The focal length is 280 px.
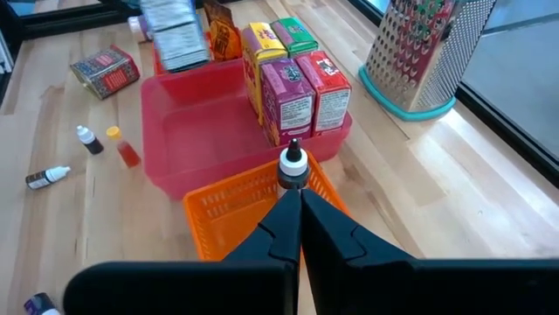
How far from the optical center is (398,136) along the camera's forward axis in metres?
0.425

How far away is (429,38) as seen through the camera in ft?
1.186

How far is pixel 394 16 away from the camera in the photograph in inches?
15.86

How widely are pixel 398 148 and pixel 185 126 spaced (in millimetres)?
321

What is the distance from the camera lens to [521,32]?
2.073 meters

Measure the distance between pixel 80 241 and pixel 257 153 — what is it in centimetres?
23.5

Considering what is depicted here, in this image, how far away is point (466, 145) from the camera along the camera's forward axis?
0.412 m

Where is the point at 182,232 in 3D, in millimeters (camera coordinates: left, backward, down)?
(114, -340, 92)

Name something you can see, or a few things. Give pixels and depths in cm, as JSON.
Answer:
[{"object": "capped bottle", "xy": [293, 166], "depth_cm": 27.6}, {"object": "red tray", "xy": [204, 144], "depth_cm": 42.0}]

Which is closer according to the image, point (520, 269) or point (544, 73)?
point (520, 269)

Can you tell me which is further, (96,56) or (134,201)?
(96,56)

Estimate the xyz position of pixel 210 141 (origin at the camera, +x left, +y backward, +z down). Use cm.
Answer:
(10.2, -42.3, -2.1)

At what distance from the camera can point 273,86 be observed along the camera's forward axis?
0.999 feet

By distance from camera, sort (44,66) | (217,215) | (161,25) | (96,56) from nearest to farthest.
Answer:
1. (161,25)
2. (217,215)
3. (96,56)
4. (44,66)

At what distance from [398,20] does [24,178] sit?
1.845 feet

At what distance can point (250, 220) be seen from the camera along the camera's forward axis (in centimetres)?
34.6

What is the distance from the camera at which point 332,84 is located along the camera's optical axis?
0.312 m

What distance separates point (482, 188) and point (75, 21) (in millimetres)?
824
